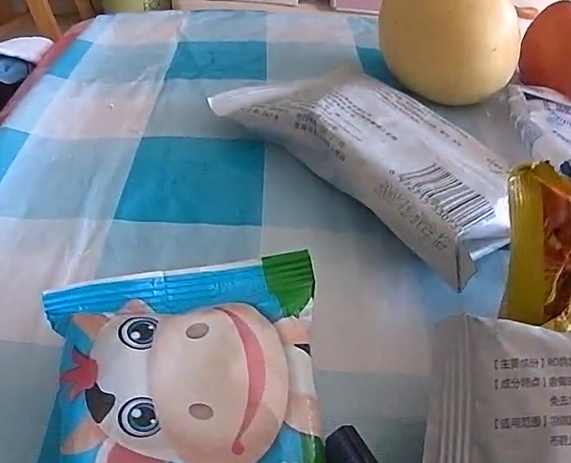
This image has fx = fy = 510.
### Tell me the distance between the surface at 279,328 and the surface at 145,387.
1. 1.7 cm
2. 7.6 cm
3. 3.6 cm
3. 3.6 cm

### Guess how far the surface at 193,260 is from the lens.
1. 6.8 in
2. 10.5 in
1. 6.8 in

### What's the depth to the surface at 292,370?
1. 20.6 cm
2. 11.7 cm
2. 11.7 cm

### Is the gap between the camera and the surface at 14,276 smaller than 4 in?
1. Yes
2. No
2. No

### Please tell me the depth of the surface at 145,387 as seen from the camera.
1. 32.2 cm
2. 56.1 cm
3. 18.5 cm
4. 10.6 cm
4. 10.6 cm

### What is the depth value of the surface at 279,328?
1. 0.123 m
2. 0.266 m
1. 0.123 m

